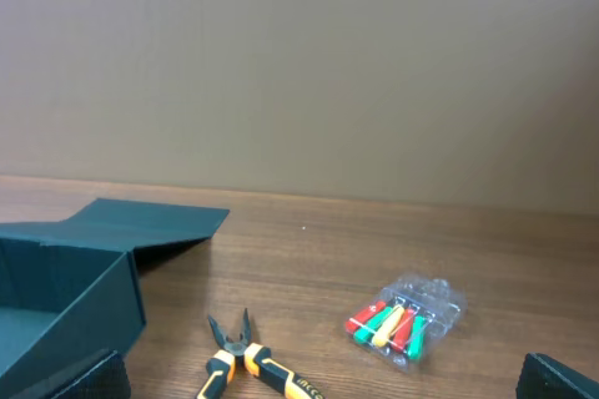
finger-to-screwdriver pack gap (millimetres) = 274
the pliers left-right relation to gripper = left
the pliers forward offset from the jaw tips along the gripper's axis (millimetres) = 176
